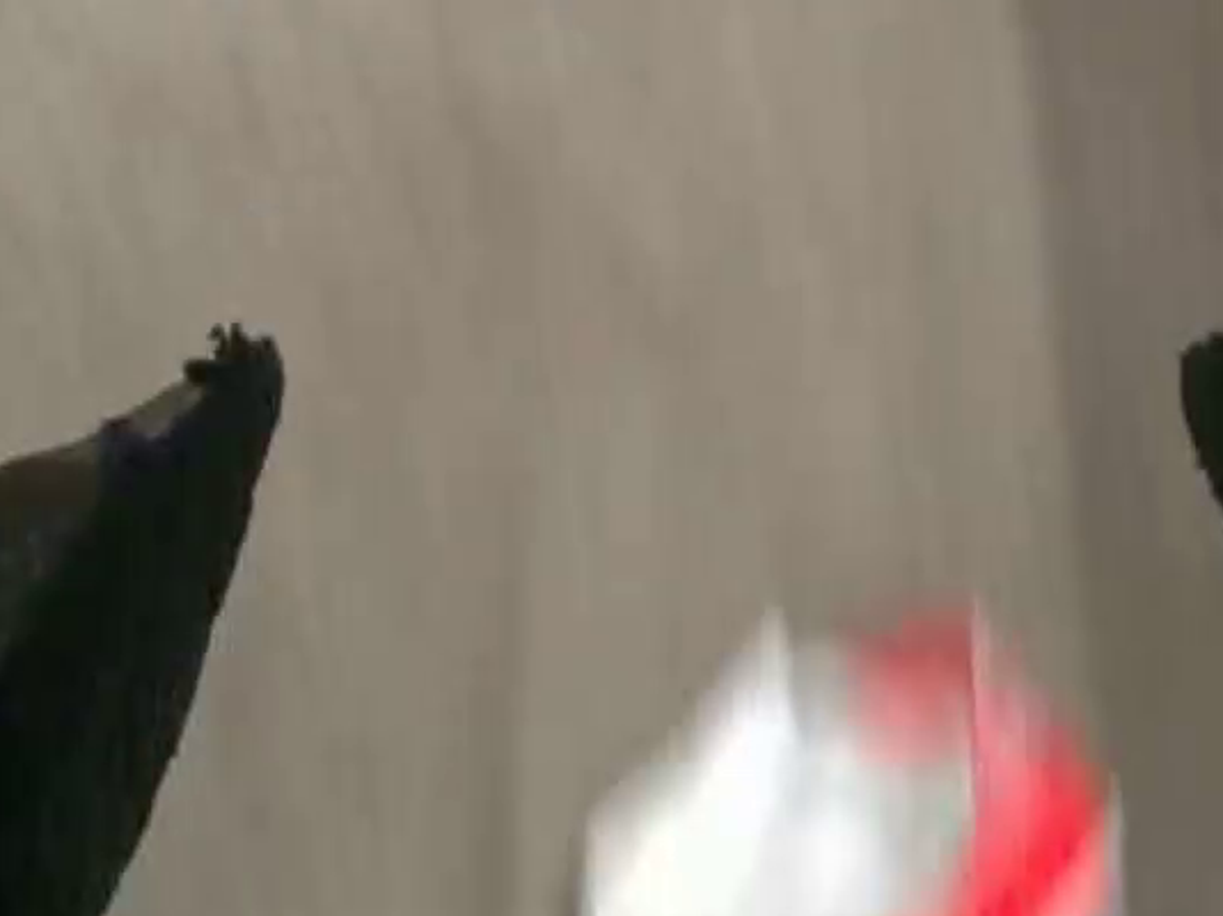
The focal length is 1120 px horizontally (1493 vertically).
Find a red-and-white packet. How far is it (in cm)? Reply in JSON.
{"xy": [855, 887], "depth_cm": 26.8}
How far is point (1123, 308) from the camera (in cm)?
35.9
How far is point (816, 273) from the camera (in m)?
0.35
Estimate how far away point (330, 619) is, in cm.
29.7
